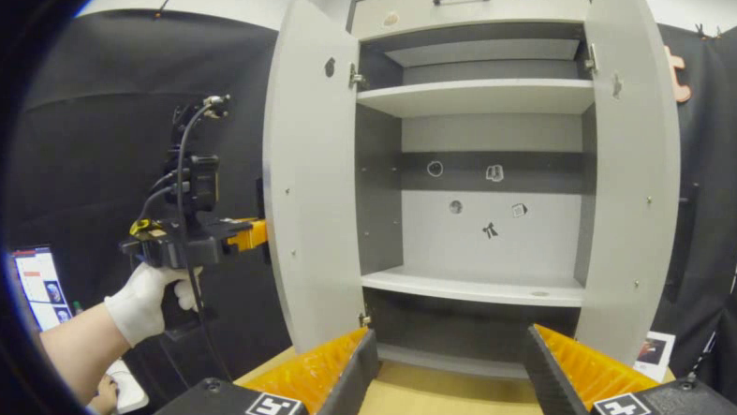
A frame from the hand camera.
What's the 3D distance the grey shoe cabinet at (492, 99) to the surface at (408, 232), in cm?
Just about 53.1 centimetres.
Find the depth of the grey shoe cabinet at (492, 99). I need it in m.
Depth: 0.550 metres.
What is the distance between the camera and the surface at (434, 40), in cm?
The camera is 57.5 centimetres from the surface at (434, 40).
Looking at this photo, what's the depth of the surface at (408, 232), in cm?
93.2 centimetres from the camera.
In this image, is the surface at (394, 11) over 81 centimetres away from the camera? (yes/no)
No
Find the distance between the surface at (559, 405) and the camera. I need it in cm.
It's roughly 7.0 centimetres from the lens.
